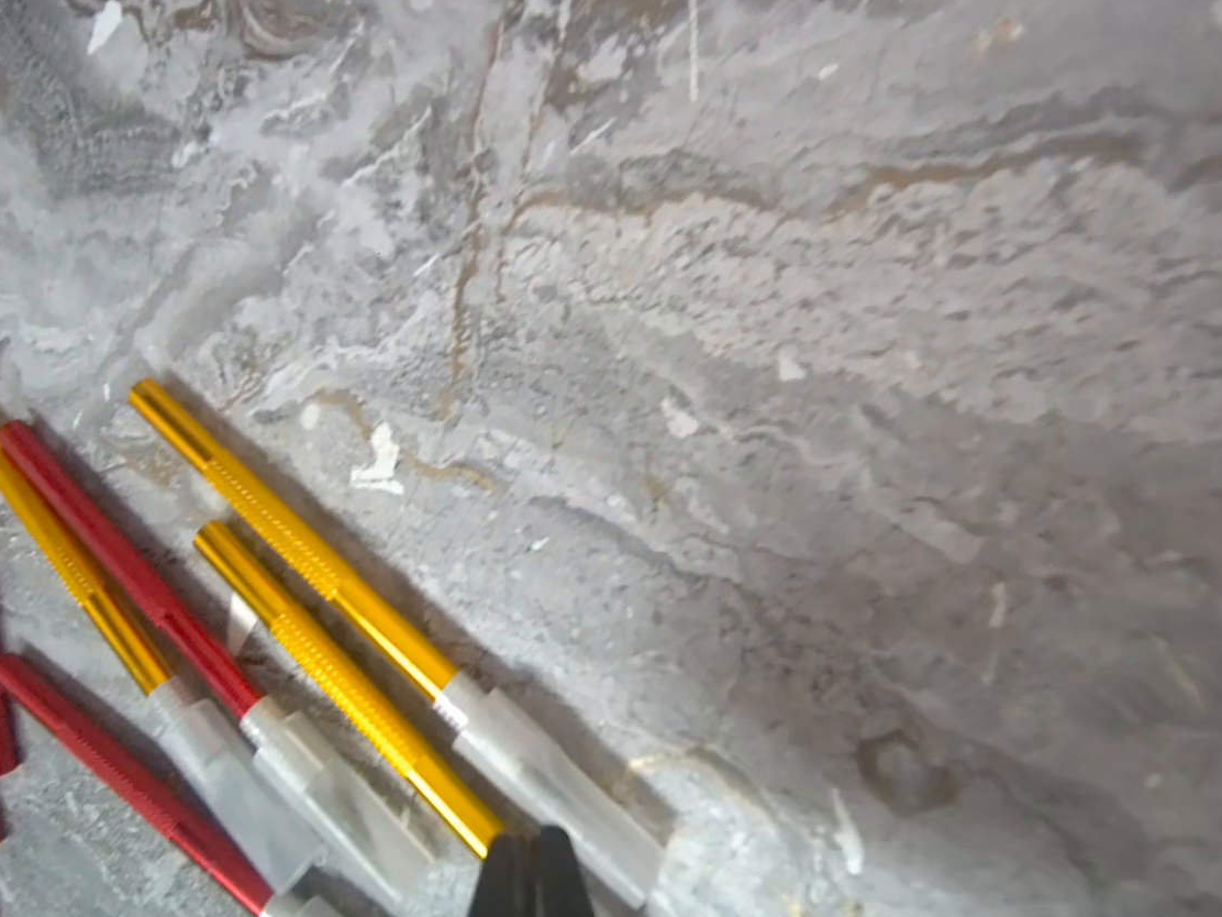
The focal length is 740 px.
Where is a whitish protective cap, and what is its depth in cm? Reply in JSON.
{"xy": [389, 859], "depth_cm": 15.4}
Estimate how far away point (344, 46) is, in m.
0.15
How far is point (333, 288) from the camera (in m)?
0.15
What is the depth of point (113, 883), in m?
0.18
